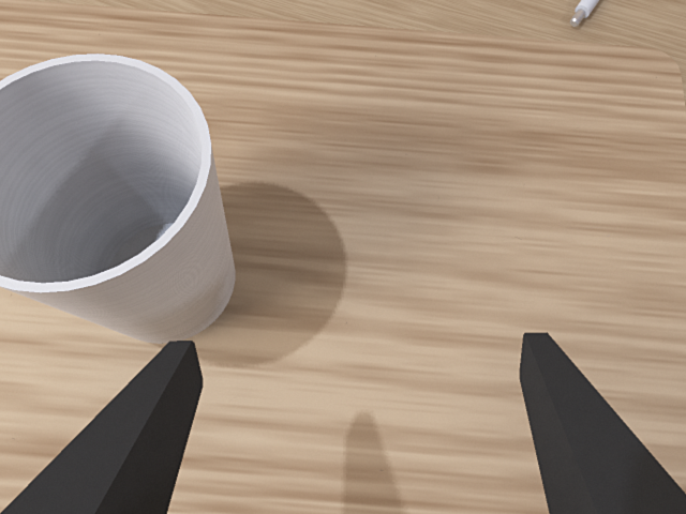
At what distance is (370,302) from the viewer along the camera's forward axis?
0.972ft

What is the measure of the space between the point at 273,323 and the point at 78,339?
0.089 m

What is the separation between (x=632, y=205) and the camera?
310mm

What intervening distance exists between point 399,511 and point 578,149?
0.203 m

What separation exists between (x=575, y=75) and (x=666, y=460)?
0.208 meters

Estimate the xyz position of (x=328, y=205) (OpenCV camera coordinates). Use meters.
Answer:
(-0.007, -0.026, 0.318)

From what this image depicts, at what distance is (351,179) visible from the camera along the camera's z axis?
32.3 cm

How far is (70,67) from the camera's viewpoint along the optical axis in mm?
228

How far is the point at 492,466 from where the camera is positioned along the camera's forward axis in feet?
0.867

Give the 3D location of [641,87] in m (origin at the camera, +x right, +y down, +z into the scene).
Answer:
(0.167, -0.095, 0.339)

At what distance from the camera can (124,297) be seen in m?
0.212

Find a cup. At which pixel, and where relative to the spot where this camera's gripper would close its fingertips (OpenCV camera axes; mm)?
(89,196), offset (-113, -53, 108)

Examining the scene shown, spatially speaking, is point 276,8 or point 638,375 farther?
point 276,8

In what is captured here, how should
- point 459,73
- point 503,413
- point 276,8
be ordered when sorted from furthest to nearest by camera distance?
point 276,8
point 459,73
point 503,413

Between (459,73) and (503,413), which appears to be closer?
(503,413)

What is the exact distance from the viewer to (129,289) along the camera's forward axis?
207 mm

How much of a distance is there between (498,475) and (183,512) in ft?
0.436

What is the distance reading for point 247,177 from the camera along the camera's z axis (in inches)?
12.86
